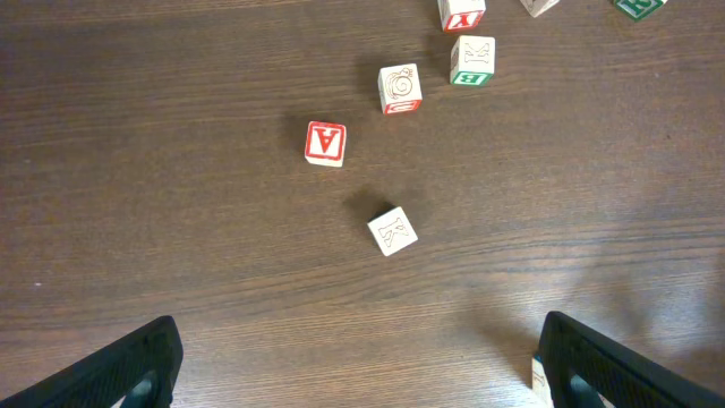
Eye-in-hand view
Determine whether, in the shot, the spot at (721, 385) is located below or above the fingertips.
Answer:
below
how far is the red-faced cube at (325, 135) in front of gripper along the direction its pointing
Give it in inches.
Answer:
8.7
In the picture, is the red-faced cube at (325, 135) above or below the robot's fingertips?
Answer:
above
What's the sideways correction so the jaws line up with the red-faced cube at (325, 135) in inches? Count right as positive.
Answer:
-1.2
